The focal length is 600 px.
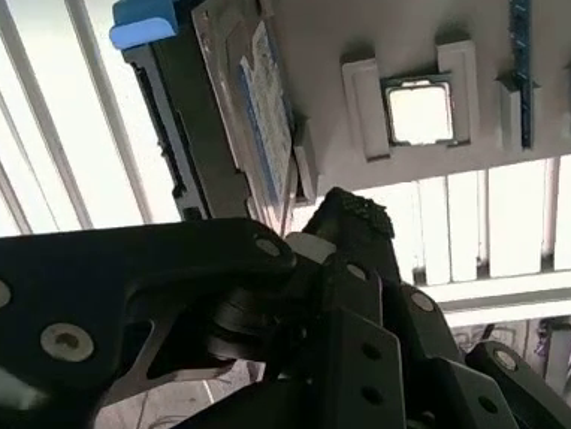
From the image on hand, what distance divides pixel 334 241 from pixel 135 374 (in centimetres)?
6.0

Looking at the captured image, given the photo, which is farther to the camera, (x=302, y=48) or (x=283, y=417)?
(x=302, y=48)

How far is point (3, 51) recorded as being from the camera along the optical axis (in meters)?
0.33

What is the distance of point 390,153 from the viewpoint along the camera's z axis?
324 mm

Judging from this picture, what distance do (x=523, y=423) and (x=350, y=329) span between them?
40mm

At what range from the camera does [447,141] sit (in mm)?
311

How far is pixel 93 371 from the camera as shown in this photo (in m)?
0.07

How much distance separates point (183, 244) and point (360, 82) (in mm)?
222

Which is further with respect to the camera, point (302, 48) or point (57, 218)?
point (57, 218)

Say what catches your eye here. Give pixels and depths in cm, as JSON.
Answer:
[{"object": "disk", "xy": [229, 87], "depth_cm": 18.0}, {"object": "metallic square", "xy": [419, 111], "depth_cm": 30.7}]

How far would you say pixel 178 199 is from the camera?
185 millimetres

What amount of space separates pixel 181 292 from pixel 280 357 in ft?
0.08

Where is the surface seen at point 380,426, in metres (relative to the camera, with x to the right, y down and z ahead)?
(0.013, 0.028, 0.077)

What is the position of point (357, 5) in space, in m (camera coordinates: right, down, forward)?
(0.035, -0.100, 0.293)

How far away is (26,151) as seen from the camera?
1.162 feet

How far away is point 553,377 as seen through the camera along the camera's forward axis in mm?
1384

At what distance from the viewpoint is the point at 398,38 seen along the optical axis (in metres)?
0.30

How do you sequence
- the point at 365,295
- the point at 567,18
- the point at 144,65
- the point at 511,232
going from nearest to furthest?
the point at 365,295, the point at 144,65, the point at 567,18, the point at 511,232
